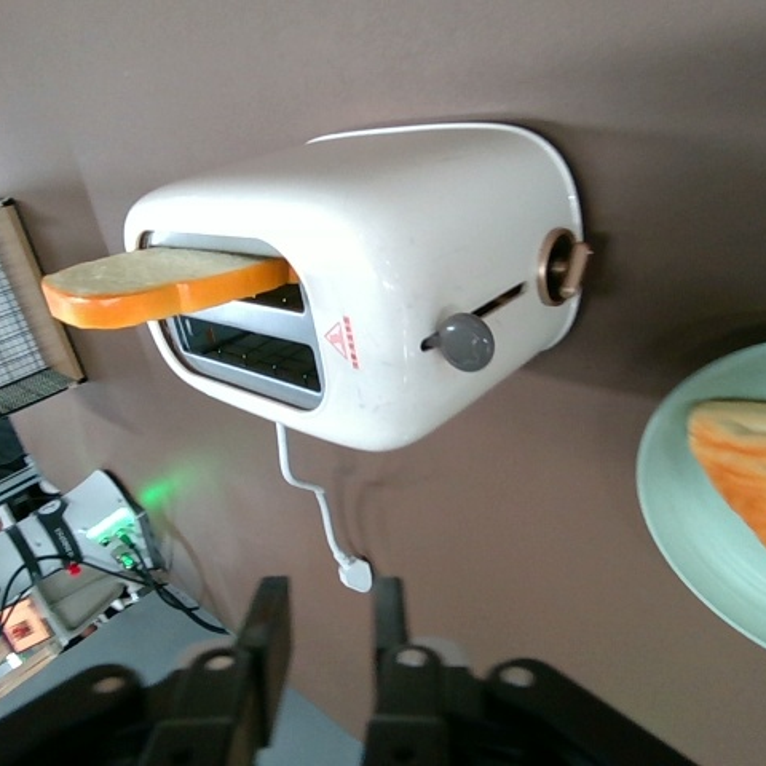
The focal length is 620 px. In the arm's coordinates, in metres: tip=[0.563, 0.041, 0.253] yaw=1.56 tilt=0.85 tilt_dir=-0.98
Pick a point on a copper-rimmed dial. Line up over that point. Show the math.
Copper-rimmed dial: pixel (560, 265)
Spot straight below the gripper: (697, 284)
Error right in the image: about -0.054 m
Error up in the image: about 0.009 m
Image right, in the arm's axes = (cos(yaw), sin(yaw)) = (cos(1.56), sin(1.56)) = (0.011, 1.000)
Image up, in the arm's axes = (-sin(yaw), cos(yaw)) = (-1.000, 0.011)
Move = error right * image right + error up * image up = -0.054 * (0.011, 1.000) + 0.009 * (-1.000, 0.011) = (-0.010, -0.054) m
Goal = tip + move = (0.563, 0.041) + (-0.010, -0.054) = (0.553, -0.013) m
Distance to move = sqrt((-0.010)^2 + (-0.054)^2) = 0.055 m
Lined up already (within 0.02 m)? 0.055 >= 0.02, so no
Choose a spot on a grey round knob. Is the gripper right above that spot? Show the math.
Grey round knob: pixel (461, 339)
Spot straight below the gripper: (697, 284)
Error right in the image: about -0.043 m
Error up in the image: about 0.013 m (measured in the arm's xy plane; from this camera angle, the point appears below the landing spot)
Image right, in the arm's axes = (cos(yaw), sin(yaw)) = (cos(1.56), sin(1.56)) = (0.011, 1.000)
Image up, in the arm's axes = (-sin(yaw), cos(yaw)) = (-1.000, 0.011)
Move = error right * image right + error up * image up = -0.043 * (0.011, 1.000) + 0.013 * (-1.000, 0.011) = (-0.013, -0.043) m
Goal = tip + move = (0.563, 0.041) + (-0.013, -0.043) = (0.550, -0.002) m
Distance to move = sqrt((-0.013)^2 + (-0.043)^2) = 0.045 m
Lined up (within 0.02 m)? 0.045 >= 0.02, so no
